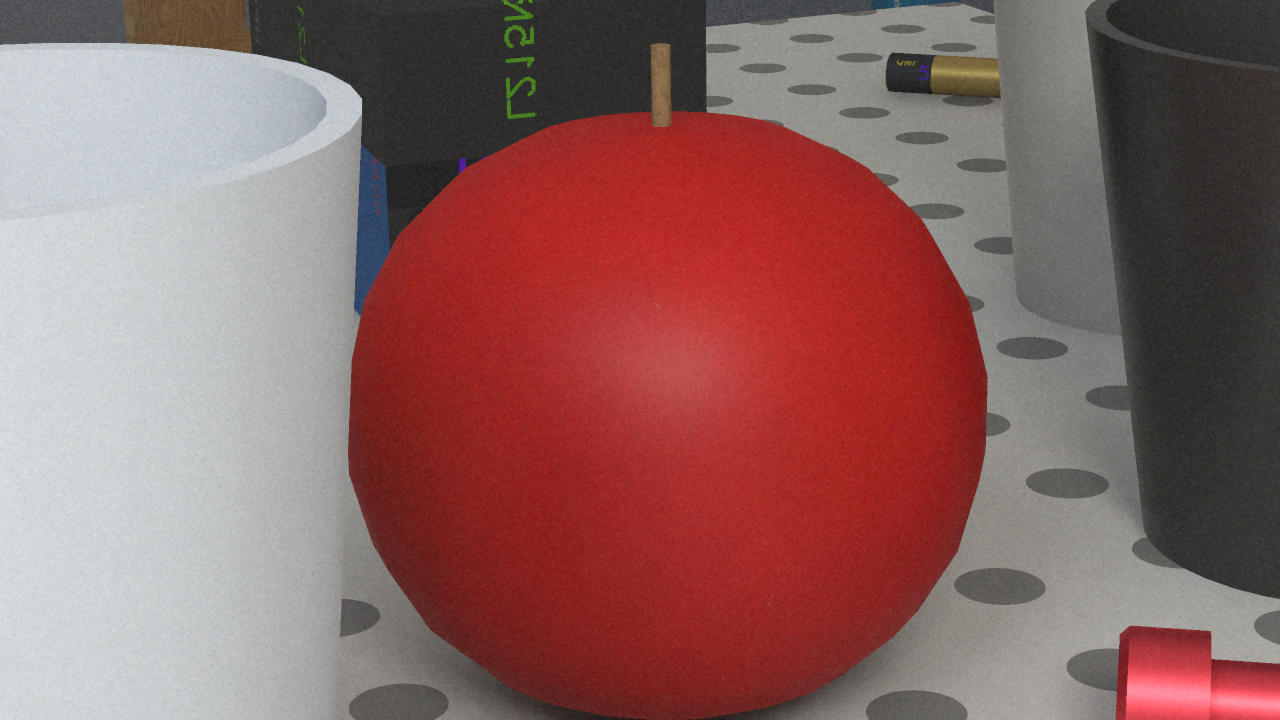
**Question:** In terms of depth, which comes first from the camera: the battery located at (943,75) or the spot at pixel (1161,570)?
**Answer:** The spot at pixel (1161,570) is closer to the camera.

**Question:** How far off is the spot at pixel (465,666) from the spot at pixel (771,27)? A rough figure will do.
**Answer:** My estimate is 45 cm.

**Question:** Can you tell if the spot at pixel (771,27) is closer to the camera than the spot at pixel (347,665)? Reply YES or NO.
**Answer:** NO

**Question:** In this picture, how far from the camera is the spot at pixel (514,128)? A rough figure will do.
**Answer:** Estimated at 47 cm.

